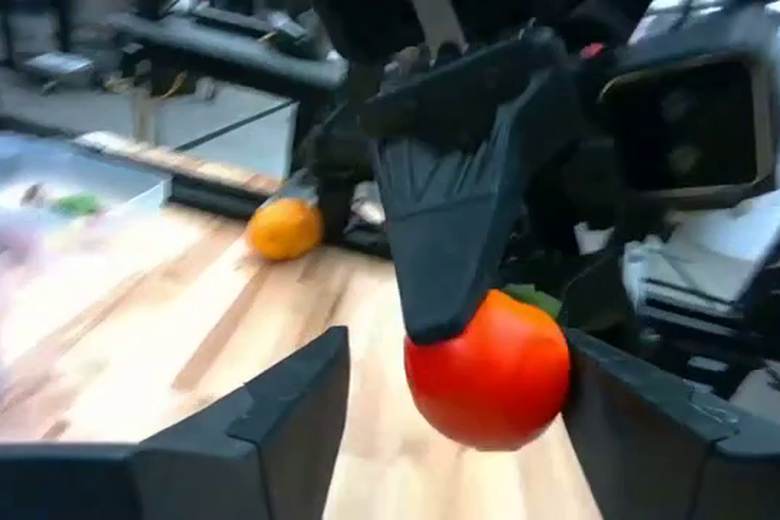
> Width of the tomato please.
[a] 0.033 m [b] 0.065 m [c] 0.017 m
a
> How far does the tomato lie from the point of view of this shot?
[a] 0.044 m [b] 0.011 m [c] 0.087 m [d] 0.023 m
c
